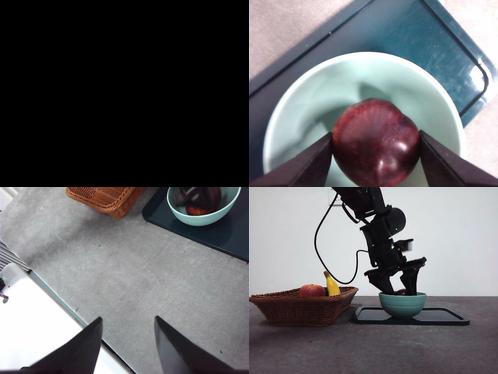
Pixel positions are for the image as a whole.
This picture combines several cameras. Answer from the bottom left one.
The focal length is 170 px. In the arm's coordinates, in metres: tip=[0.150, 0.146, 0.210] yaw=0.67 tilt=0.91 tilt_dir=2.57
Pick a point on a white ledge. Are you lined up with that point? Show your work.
White ledge: at (35, 335)
Spot straight below the gripper: (173, 349)
Offset right in the image ~ -0.290 m
Offset up in the image ~ 0.035 m
Image right, in the arm's axes = (cos(yaw), sin(yaw)) = (cos(0.67), sin(0.67)) = (0.784, 0.621)
Image up, in the arm's axes = (-sin(yaw), cos(yaw)) = (-0.621, 0.784)
Move = offset right * image right + offset up * image up = -0.290 * (0.784, 0.621) + 0.035 * (-0.621, 0.784) = (-0.249, -0.153) m
Target = tip + move = (0.150, 0.146) + (-0.249, -0.153) = (-0.099, -0.007) m
Length of the move = sqrt((-0.249)**2 + (-0.153)**2) = 0.292 m
Lined up (within 0.02 m)? 0.292 >= 0.02, so no
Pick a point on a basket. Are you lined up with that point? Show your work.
Basket: at (104, 198)
Spot straight below the gripper: (173, 349)
Offset right in the image ~ -0.131 m
Offset up in the image ~ 0.372 m
Image right, in the arm's axes = (cos(yaw), sin(yaw)) = (cos(0.67), sin(0.67)) = (0.784, 0.621)
Image up, in the arm's axes = (-sin(yaw), cos(yaw)) = (-0.621, 0.784)
Move = offset right * image right + offset up * image up = -0.131 * (0.784, 0.621) + 0.372 * (-0.621, 0.784) = (-0.334, 0.210) m
Target = tip + move = (0.150, 0.146) + (-0.334, 0.210) = (-0.184, 0.356) m
Length of the move = sqrt((-0.334)**2 + 0.210**2) = 0.395 m
Lined up (within 0.02 m)? 0.395 >= 0.02, so no
